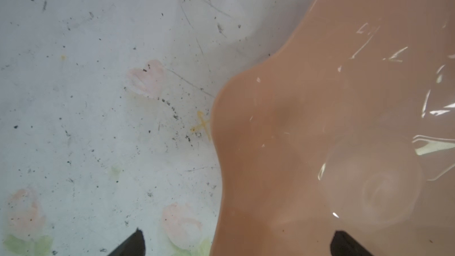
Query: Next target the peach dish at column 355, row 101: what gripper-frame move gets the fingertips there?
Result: The arm brings its fingertips to the peach dish at column 355, row 101 by translating the gripper 9.1 centimetres to the right, 4.0 centimetres up and 8.3 centimetres forward.
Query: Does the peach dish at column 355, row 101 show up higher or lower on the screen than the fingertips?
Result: In the picture, the peach dish at column 355, row 101 appears higher than the fingertips.
